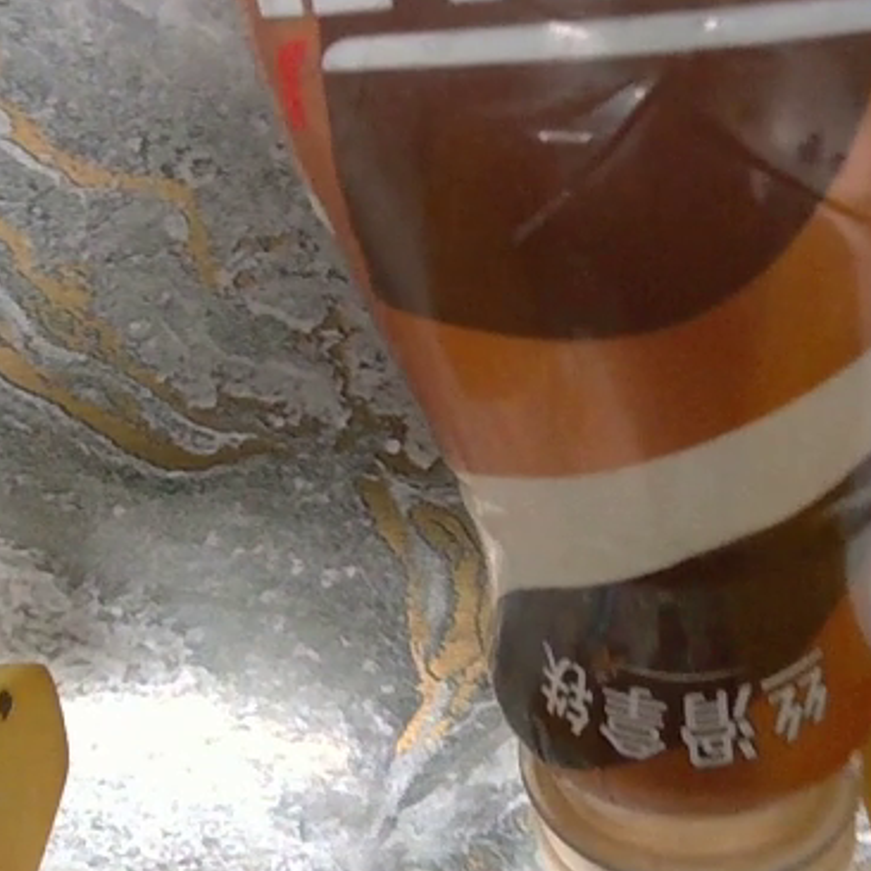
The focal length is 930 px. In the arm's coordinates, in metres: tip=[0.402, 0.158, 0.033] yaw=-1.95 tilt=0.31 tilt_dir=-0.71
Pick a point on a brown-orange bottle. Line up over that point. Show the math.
Brown-orange bottle: at (660, 255)
Spot straight below the gripper: (443, 632)
Offset right in the picture ≈ 0.007 m
Offset up in the picture ≈ 0.046 m
Picture right, in the arm's axes = (cos(yaw), sin(yaw)) = (cos(-1.95), sin(-1.95)) = (-0.370, -0.929)
Picture up, in the arm's axes = (-sin(yaw), cos(yaw)) = (0.929, -0.370)
Move = offset right × picture right + offset up × picture up = 0.007 × (-0.370, -0.929) + 0.046 × (0.929, -0.370) = (0.040, -0.024) m
New position = tip + move = (0.402, 0.158) + (0.040, -0.024) = (0.442, 0.134) m
Distance to move = √(0.040² + (-0.024)²) = 0.047 m
Lined up before moving (within 0.02 m)? 0.047 ≥ 0.02, so no
